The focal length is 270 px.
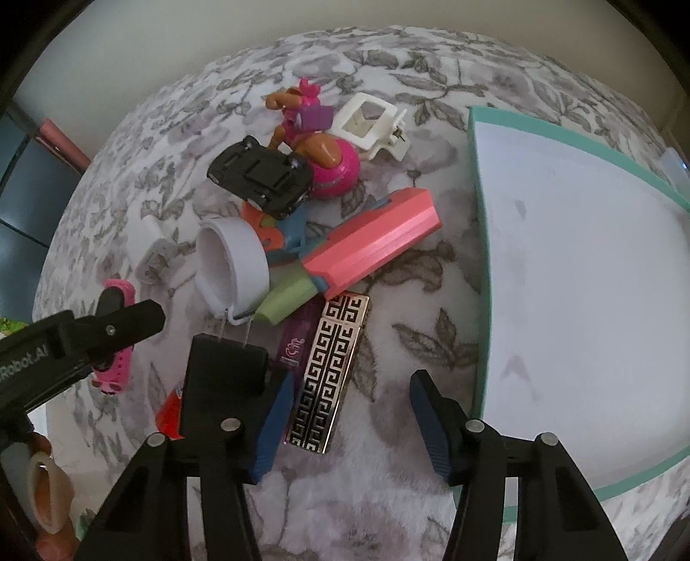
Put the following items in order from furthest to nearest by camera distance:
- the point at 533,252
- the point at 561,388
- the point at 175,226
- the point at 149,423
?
the point at 175,226 → the point at 149,423 → the point at 533,252 → the point at 561,388

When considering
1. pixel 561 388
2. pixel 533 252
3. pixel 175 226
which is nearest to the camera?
pixel 561 388

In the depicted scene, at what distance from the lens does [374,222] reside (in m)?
0.114

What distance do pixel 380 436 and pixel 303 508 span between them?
0.064 m

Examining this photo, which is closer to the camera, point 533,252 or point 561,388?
point 561,388

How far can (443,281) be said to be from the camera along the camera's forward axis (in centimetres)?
13.4

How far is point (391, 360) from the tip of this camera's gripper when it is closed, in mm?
22

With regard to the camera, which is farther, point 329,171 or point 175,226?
point 175,226

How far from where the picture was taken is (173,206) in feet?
0.645

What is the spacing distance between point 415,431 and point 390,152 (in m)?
0.168

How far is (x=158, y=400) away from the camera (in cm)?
14.9

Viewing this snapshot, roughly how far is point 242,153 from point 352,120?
0.076 m

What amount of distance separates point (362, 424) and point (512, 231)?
0.136 m

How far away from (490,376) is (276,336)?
0.115 m

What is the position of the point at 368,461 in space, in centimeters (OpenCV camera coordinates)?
(0.9, 8.0, 11.8)

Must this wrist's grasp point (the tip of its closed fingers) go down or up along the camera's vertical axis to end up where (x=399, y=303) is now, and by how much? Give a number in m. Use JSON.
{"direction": "up", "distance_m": 0.037}

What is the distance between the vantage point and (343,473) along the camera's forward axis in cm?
11.8

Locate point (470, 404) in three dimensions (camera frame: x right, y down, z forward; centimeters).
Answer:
(6.0, 5.0, 11.6)

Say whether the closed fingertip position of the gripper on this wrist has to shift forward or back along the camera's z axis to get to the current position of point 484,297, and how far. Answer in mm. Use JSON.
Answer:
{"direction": "back", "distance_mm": 20}

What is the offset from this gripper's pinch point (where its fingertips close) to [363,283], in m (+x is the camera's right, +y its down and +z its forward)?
(0.006, -0.047, 0.013)

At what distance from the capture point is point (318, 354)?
12.2 cm

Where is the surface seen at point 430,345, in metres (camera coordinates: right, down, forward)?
(0.040, 0.021, 0.128)

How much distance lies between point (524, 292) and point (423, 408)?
0.276 ft

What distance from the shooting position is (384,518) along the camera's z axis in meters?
0.107

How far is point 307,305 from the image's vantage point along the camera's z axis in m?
0.129

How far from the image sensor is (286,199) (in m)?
0.115

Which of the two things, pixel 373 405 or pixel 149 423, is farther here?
pixel 149 423
